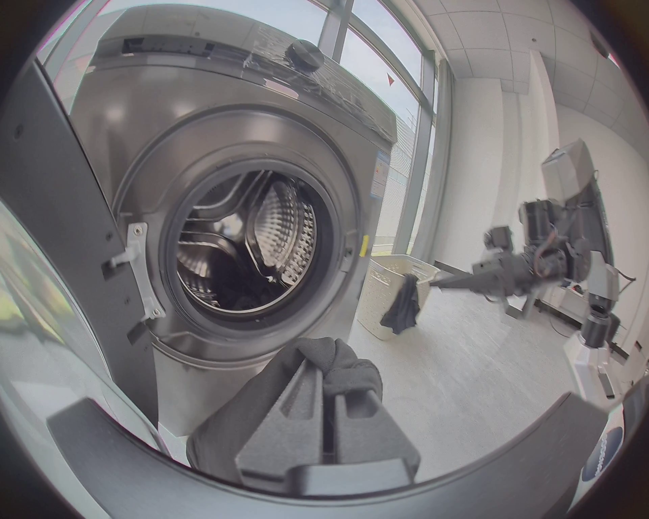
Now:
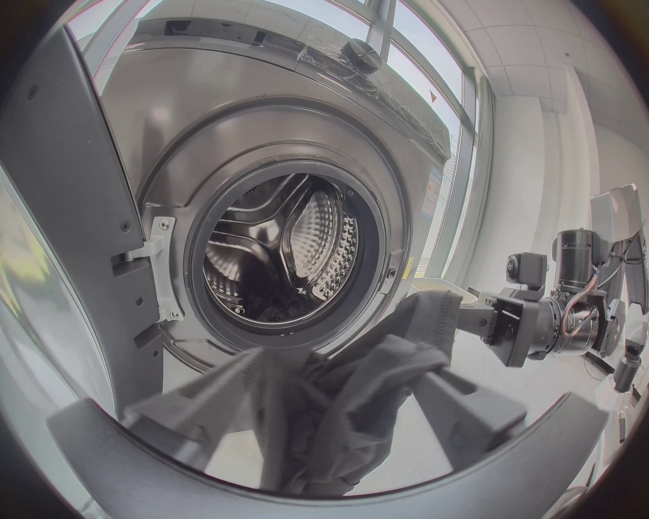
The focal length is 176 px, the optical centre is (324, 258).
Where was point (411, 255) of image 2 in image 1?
[365, 233]
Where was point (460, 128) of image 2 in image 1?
[418, 109]
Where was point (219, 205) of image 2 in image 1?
[184, 207]
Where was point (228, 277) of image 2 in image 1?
[199, 275]
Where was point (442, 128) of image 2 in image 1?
[389, 115]
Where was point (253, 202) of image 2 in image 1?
[215, 199]
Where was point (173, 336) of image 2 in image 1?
[157, 332]
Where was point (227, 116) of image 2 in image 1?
[184, 126]
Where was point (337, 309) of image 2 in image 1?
[303, 290]
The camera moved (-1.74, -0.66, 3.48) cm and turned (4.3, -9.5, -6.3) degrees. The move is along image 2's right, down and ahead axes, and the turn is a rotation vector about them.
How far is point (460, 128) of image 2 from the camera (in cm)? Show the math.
Match in image 1: (418, 109)
Lens distortion: too large to triangulate
Estimated depth ≈ 135.9 cm
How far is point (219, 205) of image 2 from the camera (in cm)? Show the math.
Match in image 1: (184, 207)
Lens distortion: too large to triangulate
Estimated depth ≈ 16.6 cm
